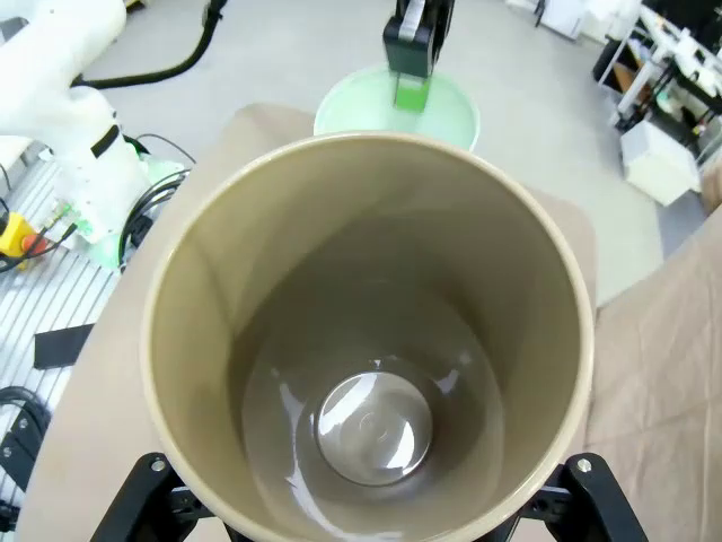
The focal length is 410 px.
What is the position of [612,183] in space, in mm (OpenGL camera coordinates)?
(1394, 559, -1967)

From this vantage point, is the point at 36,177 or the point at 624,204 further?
the point at 624,204

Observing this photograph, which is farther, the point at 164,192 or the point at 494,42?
the point at 494,42

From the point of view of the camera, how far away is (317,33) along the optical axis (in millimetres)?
2224

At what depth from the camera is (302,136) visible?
22.87 inches

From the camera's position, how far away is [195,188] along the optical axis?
515 mm

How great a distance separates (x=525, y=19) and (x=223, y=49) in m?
2.510

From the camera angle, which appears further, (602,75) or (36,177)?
(602,75)

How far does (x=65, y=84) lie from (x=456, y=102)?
0.462m

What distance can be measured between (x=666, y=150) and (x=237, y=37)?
260.1 centimetres

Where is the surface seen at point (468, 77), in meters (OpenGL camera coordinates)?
(0.629, 1.234, -2.196)

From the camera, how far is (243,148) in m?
0.556

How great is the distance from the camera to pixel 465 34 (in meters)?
2.470

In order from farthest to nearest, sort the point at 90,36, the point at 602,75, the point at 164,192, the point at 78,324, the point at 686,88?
the point at 602,75, the point at 686,88, the point at 164,192, the point at 78,324, the point at 90,36

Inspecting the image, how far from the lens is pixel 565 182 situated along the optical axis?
1900 millimetres

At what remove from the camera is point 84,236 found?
591 mm

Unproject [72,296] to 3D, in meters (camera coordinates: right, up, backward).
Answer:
(-0.487, -0.022, -0.565)

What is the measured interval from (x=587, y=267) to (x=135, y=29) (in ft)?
9.910

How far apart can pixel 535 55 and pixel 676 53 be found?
111.2 centimetres

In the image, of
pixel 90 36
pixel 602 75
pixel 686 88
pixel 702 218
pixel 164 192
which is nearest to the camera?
pixel 90 36

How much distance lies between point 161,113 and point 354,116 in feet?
6.360

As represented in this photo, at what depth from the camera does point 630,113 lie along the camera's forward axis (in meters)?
2.106

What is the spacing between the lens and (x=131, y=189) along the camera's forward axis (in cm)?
58.6
